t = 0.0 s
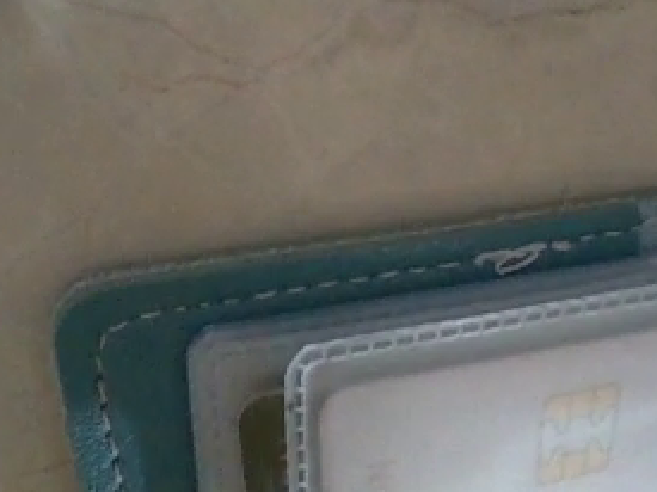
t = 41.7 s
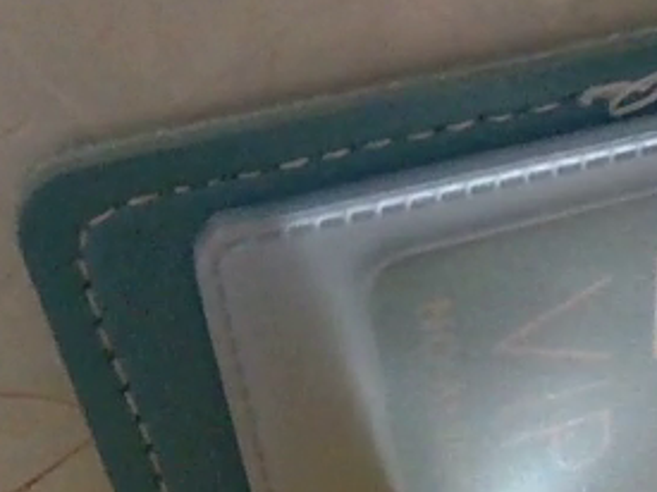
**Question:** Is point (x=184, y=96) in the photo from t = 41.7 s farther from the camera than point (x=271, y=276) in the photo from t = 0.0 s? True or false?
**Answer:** False.

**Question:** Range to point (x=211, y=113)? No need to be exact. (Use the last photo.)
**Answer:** ~6 cm.

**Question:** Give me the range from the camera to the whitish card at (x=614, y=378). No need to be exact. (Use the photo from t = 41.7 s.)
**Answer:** ~8 cm.

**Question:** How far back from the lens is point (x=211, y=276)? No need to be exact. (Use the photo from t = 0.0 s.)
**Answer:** ~8 cm.

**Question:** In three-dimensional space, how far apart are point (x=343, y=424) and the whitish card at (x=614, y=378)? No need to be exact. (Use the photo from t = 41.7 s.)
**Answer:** ~2 cm.

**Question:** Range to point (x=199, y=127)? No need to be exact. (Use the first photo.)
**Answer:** ~8 cm.

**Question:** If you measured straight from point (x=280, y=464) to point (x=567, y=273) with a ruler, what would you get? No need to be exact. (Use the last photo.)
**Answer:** ~3 cm.

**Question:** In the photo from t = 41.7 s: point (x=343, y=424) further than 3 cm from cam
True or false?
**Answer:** True.

